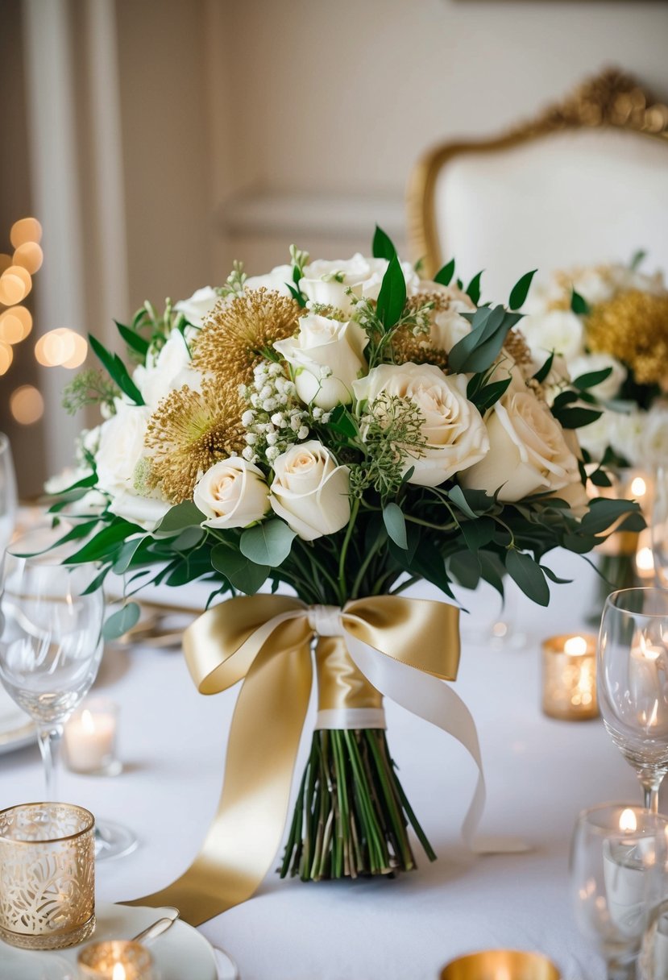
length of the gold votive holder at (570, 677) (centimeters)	6.6
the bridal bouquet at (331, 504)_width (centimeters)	35.4
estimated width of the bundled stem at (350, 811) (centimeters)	9.2
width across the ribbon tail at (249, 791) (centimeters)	4.3
